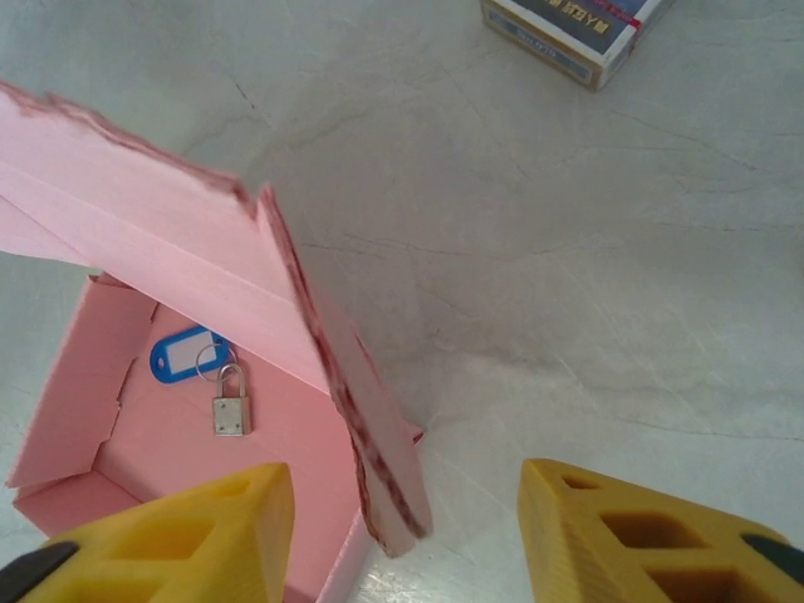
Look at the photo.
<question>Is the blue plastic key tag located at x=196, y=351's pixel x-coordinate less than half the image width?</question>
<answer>yes</answer>
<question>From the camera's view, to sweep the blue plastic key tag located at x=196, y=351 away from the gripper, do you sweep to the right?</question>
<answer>no</answer>
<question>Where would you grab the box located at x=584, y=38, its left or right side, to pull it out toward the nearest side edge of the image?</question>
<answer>right</answer>
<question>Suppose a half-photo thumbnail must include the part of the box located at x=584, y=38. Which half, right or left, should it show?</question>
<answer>right</answer>
